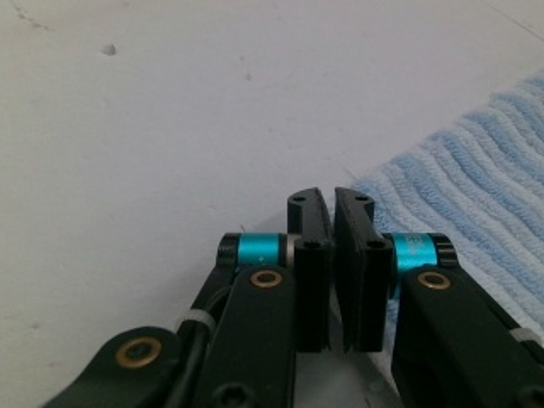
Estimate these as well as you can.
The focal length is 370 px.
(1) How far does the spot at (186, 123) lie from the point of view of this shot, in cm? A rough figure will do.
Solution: 14 centimetres or so.
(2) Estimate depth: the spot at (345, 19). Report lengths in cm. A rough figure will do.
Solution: About 18 centimetres.
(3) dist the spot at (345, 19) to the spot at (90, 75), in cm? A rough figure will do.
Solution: About 12 centimetres, straight-line.
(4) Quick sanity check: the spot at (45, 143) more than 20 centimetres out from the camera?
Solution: No.
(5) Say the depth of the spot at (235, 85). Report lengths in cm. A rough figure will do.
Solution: It's 15 centimetres away.
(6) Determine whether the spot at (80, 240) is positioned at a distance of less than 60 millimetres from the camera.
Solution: No.
